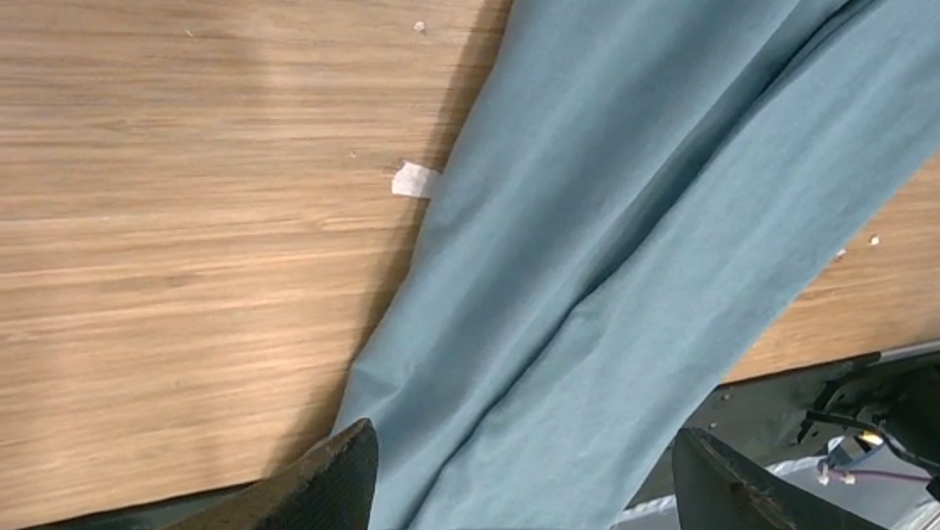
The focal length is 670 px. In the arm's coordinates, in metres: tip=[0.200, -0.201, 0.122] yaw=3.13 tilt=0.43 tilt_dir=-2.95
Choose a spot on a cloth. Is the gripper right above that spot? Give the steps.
Cloth: pixel (699, 111)
Spot straight below the gripper: (392, 188)
Gap right in the image ~ 0.105 m
Gap up in the image ~ 0.014 m
Image right, in the arm's axes = (cos(yaw), sin(yaw)) = (cos(3.13), sin(3.13)) = (-1.000, 0.012)
Image up, in the arm's axes = (-sin(yaw), cos(yaw)) = (-0.012, -1.000)
Move = gap right * image right + gap up * image up = 0.105 * (-1.000, 0.012) + 0.014 * (-0.012, -1.000) = (-0.105, -0.013) m
Goal = tip + move = (0.200, -0.201) + (-0.105, -0.013) = (0.095, -0.214) m
Distance to move = sqrt((-0.105)**2 + (-0.013)**2) = 0.106 m
Lined up (within 0.02 m)? 0.106 >= 0.02, so no
